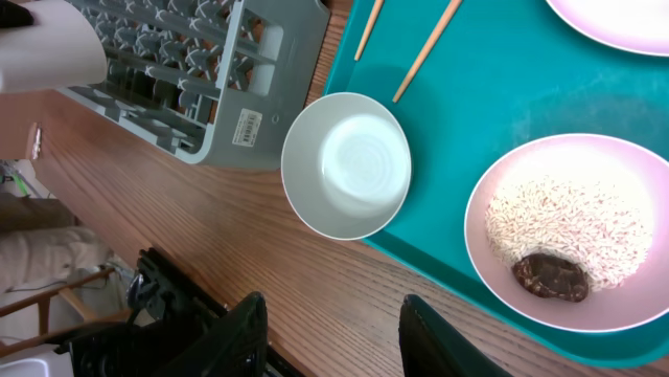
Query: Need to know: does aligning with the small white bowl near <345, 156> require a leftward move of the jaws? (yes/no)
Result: no
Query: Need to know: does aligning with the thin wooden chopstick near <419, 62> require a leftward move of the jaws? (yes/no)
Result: no
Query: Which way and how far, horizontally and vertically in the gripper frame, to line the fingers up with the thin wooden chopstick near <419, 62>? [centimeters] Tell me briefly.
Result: You'd move 7.2 cm to the right and 4.8 cm up.
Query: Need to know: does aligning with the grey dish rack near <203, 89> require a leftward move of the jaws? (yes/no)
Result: yes
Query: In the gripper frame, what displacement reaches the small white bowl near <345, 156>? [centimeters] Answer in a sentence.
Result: Go 1.2 cm to the right, 3.7 cm down and 23.4 cm forward.
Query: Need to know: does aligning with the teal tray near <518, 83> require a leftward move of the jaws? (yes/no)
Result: no
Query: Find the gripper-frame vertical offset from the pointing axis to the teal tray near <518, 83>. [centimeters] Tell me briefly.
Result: Go 3.7 cm up.
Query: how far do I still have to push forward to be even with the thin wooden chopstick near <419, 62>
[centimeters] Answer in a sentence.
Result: Moving straight along its axis, the tool tip reaches the level of the thin wooden chopstick near <419, 62> after 23.0 cm.
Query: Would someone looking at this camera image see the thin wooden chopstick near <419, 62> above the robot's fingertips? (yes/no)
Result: Yes.
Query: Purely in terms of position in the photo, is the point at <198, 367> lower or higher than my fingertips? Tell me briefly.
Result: The point at <198, 367> is lower in the photo.
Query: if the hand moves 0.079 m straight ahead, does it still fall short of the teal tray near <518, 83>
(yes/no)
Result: yes
